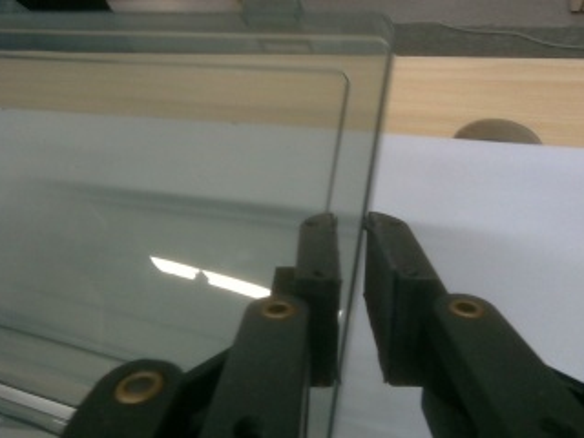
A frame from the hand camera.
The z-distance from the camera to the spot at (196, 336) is 6.5 inches.
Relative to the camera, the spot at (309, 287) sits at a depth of 3.0 inches.
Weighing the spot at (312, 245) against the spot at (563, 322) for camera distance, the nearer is the spot at (312, 245).
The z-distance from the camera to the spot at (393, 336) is 2.9 inches.
